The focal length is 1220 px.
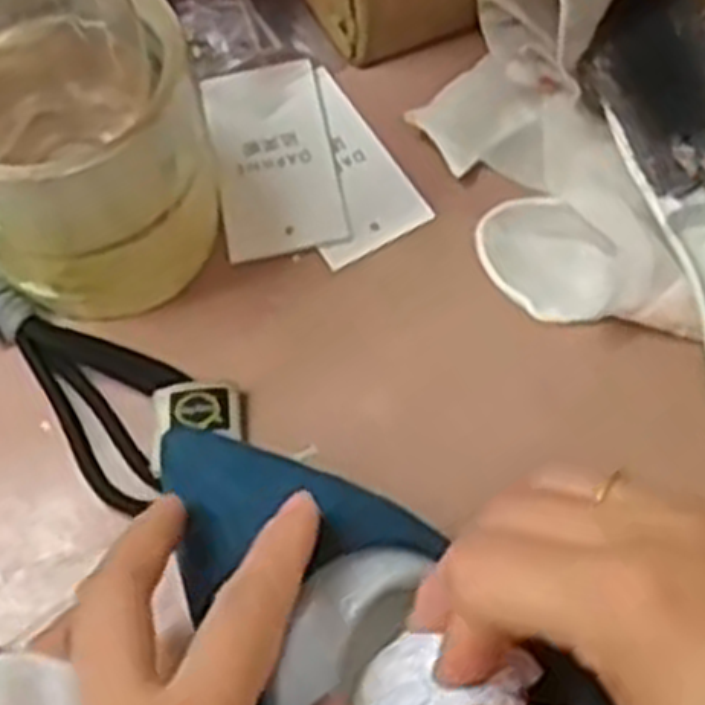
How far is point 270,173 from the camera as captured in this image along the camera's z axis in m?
0.435

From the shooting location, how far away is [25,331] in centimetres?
40.7

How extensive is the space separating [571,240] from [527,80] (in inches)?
2.52

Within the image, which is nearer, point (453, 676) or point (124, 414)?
point (453, 676)

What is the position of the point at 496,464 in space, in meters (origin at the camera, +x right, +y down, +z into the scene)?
(0.046, 0.035, 0.389)

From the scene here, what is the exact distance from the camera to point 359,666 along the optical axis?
1.048 ft

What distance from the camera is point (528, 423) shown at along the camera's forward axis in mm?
393

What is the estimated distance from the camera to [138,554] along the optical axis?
308mm

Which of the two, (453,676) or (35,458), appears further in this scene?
(35,458)

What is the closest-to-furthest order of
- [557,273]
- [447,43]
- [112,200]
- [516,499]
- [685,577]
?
[685,577]
[516,499]
[112,200]
[557,273]
[447,43]

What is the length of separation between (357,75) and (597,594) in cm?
26.1

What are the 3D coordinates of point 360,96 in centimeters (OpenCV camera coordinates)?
(0.3, -9.6, 45.4)

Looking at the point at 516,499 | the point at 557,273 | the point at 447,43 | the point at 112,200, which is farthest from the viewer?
the point at 447,43

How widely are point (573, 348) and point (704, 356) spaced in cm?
4.2

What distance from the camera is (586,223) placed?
41.5 centimetres

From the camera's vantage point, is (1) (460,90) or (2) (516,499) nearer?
(2) (516,499)

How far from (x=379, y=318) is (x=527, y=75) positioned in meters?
0.104

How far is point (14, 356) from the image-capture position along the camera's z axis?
40.9 cm

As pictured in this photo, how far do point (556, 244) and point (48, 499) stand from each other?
0.608ft

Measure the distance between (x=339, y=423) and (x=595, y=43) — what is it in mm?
158

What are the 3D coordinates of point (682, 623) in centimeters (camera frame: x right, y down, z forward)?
(6.6, 5.4, 24.6)

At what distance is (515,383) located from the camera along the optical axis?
399mm

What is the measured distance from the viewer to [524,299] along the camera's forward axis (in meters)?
0.410
